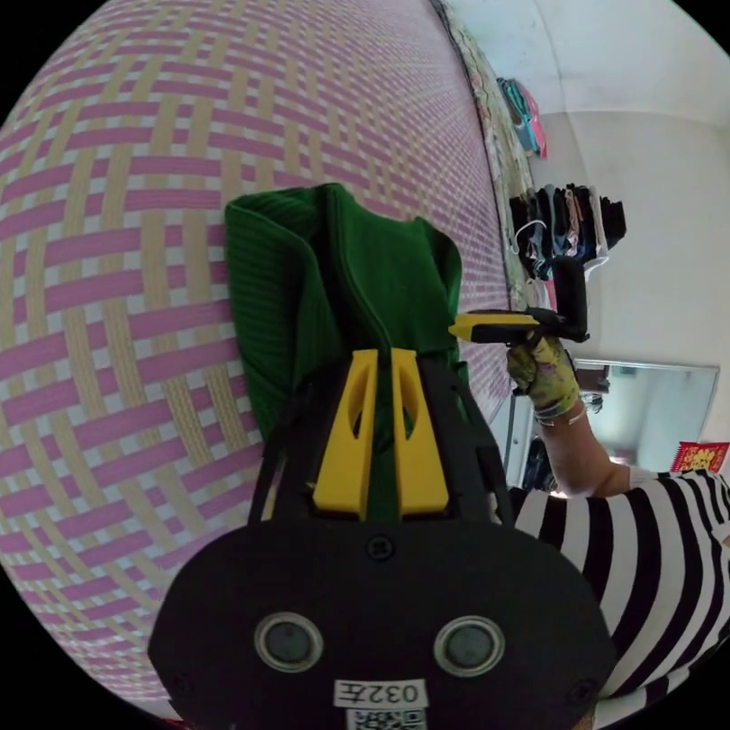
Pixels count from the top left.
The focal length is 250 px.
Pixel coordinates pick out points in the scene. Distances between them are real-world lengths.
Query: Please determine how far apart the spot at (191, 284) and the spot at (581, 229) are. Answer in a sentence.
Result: The distance is about 87.0 centimeters.
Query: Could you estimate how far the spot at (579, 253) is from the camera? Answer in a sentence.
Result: It's roughly 53.1 centimeters from the lens.
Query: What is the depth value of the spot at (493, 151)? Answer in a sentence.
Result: The spot at (493, 151) sits about 51.8 centimeters away.
